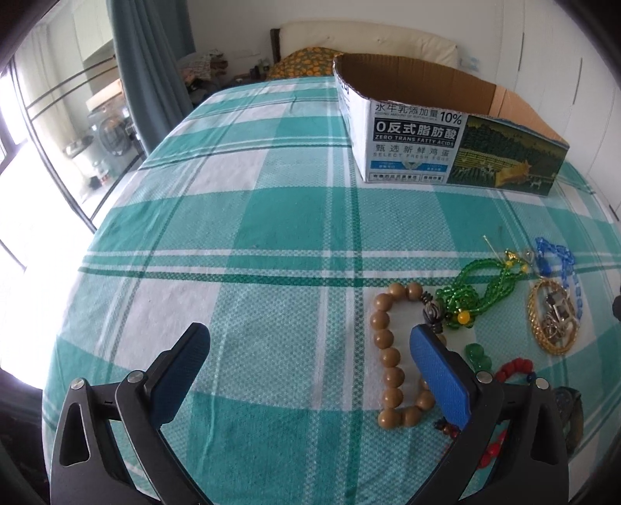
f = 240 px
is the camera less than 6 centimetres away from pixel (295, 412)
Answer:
No.
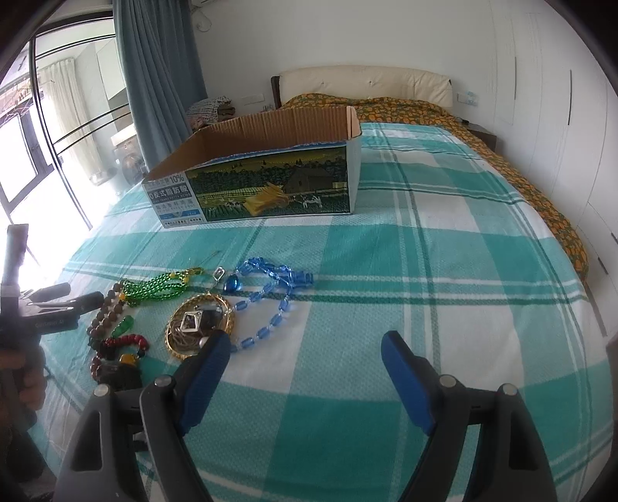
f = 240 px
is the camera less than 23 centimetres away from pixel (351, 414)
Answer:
Yes.
